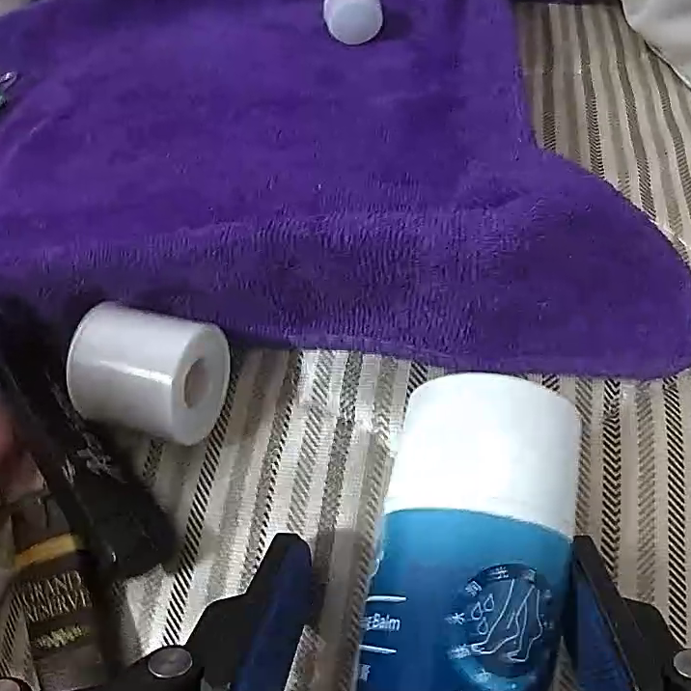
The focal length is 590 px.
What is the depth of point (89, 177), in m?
0.183
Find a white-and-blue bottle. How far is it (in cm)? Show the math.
Pixel: (471, 583)
Edge pixels: (372, 576), (564, 608)
Span in pixels = √((564 − 372)² + (608 − 576)²) = 195 px
Actual span ≈ 3.4 cm
Depth = focal length × actual span ÷ span in pixels = 590 × 3.4 ÷ 195 = 10.3 cm
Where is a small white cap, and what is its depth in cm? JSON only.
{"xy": [353, 13], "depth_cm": 19.8}
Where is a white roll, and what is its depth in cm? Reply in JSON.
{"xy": [139, 370], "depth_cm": 11.9}
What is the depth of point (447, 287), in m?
0.125
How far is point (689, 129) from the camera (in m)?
0.192
